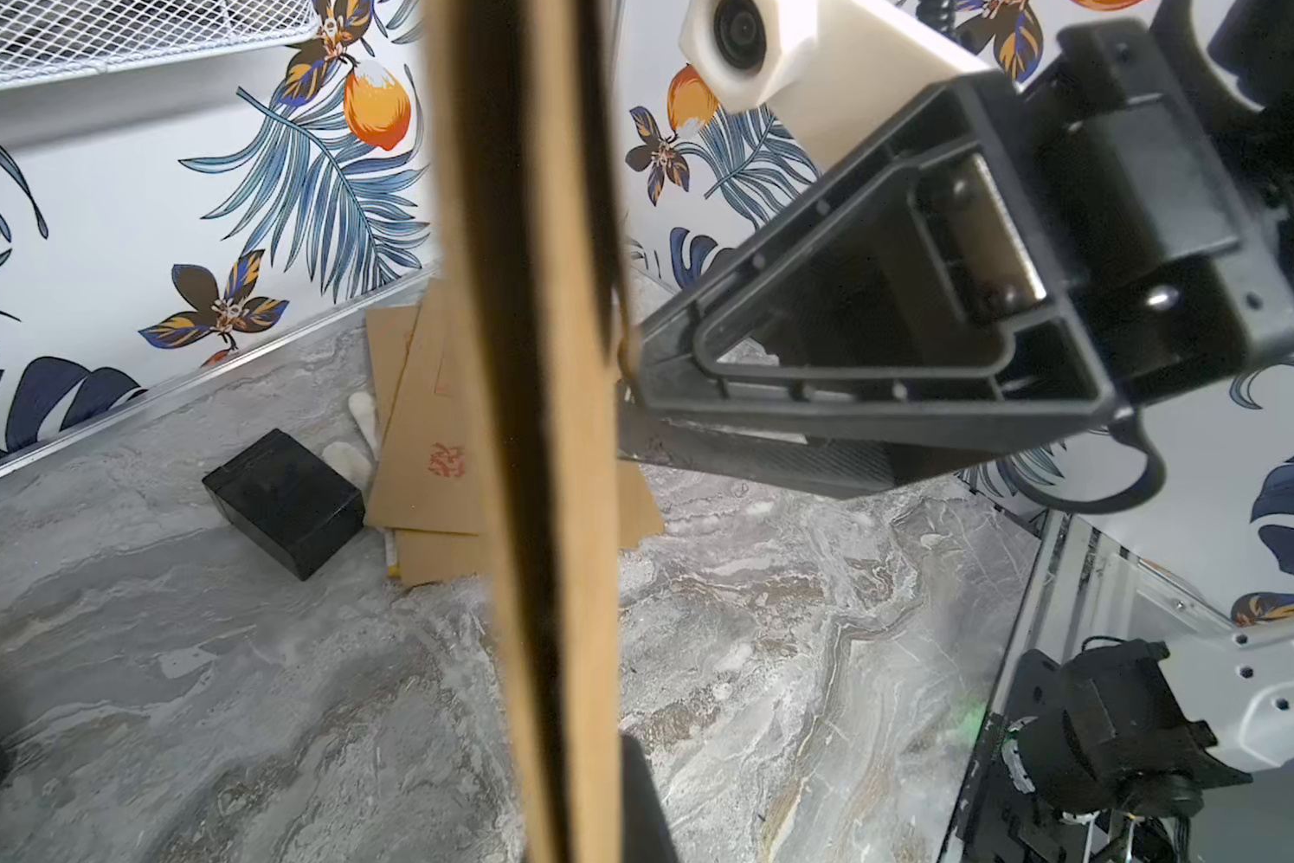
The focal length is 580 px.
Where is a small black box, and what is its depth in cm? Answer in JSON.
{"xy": [291, 503], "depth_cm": 45.5}
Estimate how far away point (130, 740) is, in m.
0.38
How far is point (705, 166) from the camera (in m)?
0.76
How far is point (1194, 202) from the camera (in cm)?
11.0
